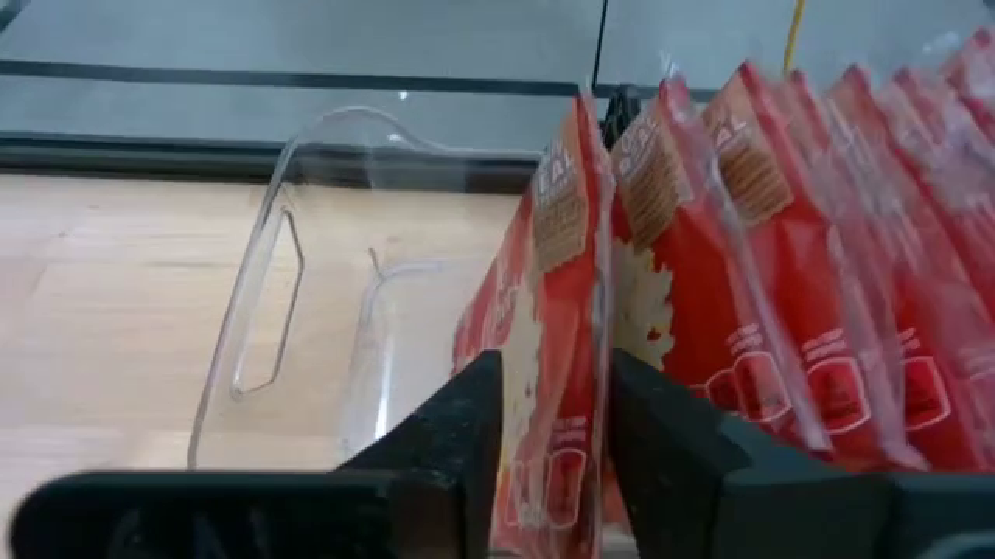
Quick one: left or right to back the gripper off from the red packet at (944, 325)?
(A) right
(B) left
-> (B)
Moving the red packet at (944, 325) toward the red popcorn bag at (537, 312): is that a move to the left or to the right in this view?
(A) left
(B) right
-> (A)
